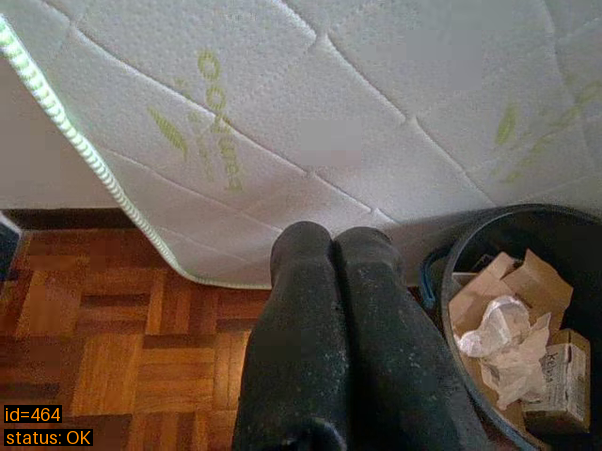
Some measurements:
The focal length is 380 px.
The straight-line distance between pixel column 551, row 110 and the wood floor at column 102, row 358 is 29.4 inches.
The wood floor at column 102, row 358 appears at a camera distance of 26.6 inches.
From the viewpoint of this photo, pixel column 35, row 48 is 9.9 inches away.
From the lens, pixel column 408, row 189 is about 16.6 inches away.
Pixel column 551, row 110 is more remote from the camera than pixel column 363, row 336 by 10.2 inches.
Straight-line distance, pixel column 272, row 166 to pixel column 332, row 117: 3.4 inches.
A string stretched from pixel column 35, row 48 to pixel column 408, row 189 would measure 13.8 inches.
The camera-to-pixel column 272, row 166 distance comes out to 14.8 inches.
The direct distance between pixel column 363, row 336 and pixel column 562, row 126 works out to 14.7 inches.
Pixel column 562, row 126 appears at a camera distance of 13.3 inches.
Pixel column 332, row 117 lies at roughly 12.5 inches from the camera.
